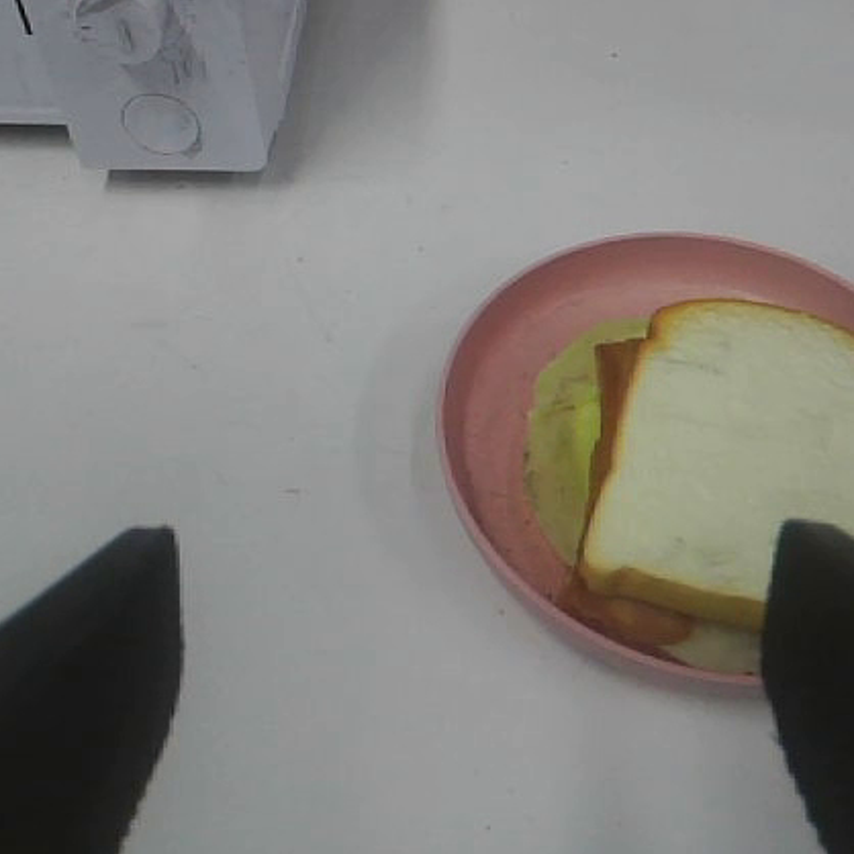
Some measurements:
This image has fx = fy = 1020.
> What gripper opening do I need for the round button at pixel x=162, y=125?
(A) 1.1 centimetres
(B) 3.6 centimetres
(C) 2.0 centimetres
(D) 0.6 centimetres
(B)
